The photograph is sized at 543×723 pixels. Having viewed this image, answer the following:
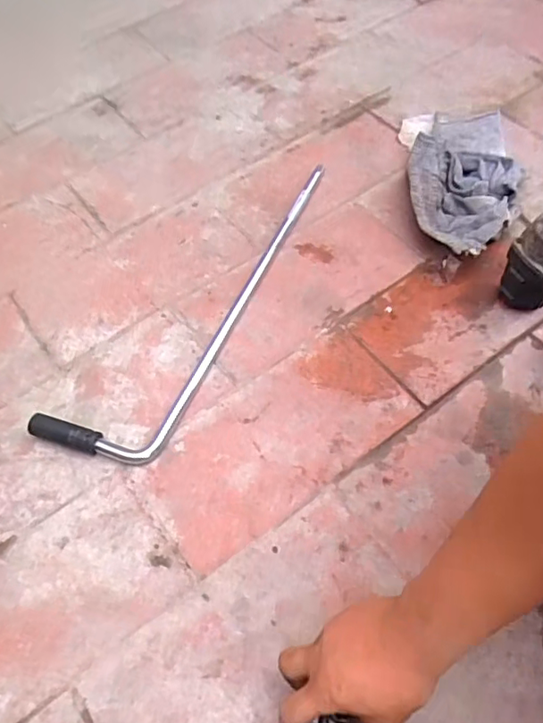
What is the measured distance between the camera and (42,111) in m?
0.929

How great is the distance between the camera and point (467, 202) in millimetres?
748

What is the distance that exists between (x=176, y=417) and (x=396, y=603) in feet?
1.025

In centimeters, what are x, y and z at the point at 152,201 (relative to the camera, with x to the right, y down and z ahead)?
(-17.0, -22.9, 80.5)

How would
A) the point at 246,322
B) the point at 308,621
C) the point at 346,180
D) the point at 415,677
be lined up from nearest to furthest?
the point at 415,677 → the point at 308,621 → the point at 246,322 → the point at 346,180

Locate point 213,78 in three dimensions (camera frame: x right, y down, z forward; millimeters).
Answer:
(-95, -468, 932)

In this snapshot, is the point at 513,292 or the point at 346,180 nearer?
the point at 513,292

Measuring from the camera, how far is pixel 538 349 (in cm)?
65.8

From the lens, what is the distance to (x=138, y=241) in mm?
762

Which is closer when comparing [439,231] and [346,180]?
[439,231]

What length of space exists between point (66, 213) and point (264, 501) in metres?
0.505

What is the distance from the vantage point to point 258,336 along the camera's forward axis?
2.228 ft

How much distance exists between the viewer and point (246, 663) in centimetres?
50.5

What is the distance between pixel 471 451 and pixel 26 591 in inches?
18.43

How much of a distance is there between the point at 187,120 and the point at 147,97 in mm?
85

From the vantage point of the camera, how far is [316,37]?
0.976 m

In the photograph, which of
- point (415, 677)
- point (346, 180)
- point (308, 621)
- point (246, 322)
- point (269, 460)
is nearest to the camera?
point (415, 677)

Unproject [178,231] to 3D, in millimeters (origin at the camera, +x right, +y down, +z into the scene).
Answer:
(-127, -177, 766)

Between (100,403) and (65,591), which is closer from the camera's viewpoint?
(65,591)

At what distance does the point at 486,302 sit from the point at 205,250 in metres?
0.367

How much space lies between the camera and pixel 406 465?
0.594 metres

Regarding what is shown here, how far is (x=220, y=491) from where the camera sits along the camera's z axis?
0.584m

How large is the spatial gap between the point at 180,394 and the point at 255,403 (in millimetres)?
87
